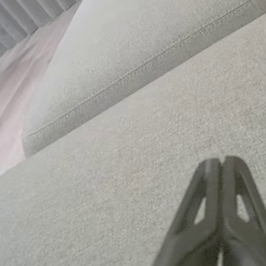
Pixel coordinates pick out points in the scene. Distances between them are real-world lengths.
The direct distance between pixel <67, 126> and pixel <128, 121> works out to 303mm.
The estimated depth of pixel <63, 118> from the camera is 653mm.
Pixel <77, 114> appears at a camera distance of 641mm.
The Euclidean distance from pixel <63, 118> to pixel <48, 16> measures 3470mm.
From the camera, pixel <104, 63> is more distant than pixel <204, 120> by 369mm.
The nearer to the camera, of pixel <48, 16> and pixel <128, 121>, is pixel <128, 121>.
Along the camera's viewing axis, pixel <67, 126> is 650mm out.
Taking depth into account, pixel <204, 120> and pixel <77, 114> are 391mm apart.
